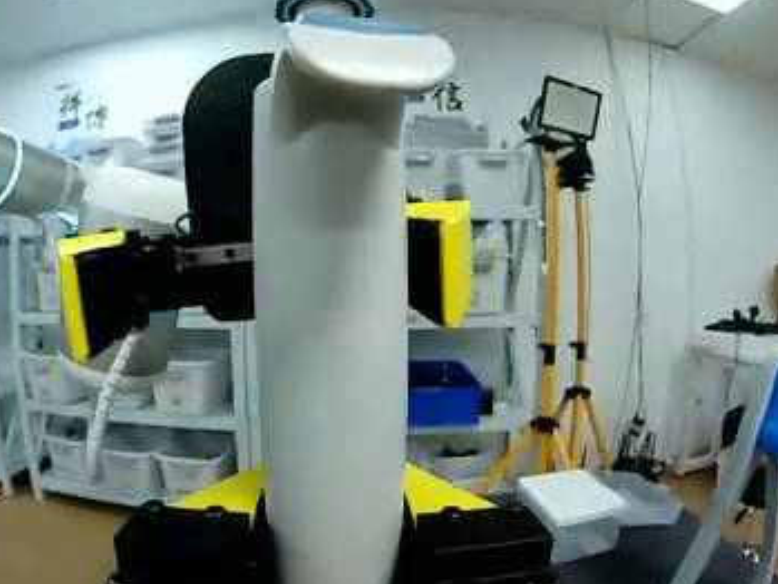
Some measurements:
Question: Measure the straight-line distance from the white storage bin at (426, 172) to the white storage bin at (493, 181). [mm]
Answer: 270

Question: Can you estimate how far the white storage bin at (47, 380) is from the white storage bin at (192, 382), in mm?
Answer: 752

